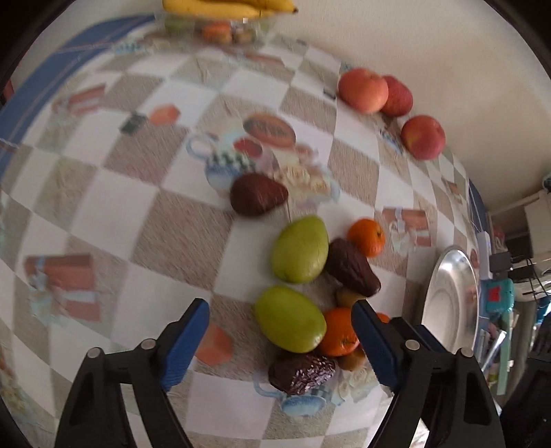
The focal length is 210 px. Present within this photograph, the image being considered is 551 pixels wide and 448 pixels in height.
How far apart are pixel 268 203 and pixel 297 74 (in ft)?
0.72

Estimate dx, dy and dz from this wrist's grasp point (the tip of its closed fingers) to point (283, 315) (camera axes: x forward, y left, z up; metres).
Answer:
(-0.006, -0.003, -0.010)

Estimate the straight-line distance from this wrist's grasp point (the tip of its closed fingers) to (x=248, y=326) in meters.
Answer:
0.04

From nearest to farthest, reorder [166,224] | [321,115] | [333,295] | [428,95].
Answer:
[166,224] → [333,295] → [321,115] → [428,95]

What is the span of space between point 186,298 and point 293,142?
165 mm

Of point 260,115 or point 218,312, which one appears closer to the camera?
point 218,312

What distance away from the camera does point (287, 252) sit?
0.440ft

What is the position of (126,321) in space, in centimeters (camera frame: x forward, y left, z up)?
(11.2, 10.7, -5.5)

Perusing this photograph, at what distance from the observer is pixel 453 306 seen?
0.813 ft

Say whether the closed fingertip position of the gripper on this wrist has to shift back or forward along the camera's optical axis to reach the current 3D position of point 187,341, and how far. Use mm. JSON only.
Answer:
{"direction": "back", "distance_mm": 50}

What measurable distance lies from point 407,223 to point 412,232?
14mm

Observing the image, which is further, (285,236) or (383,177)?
(383,177)

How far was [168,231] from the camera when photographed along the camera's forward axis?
13.8 cm

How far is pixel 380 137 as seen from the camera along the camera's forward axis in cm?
24.2

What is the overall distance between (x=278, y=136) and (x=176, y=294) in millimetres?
162

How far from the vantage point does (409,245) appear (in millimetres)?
220

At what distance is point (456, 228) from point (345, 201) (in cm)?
25.7

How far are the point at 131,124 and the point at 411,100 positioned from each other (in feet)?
1.28

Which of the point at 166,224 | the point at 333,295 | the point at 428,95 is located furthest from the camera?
the point at 428,95

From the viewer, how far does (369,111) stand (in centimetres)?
23.4

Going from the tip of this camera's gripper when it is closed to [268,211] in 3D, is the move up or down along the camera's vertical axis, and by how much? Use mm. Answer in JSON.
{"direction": "up", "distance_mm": 57}

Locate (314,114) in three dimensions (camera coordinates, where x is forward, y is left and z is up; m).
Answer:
(0.205, -0.040, 0.145)

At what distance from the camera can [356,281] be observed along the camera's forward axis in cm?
14.6

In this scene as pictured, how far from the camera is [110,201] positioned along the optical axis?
4.87 inches

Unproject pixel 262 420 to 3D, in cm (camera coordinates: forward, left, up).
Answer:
(12.7, 1.4, -14.5)

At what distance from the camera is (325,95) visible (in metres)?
0.23
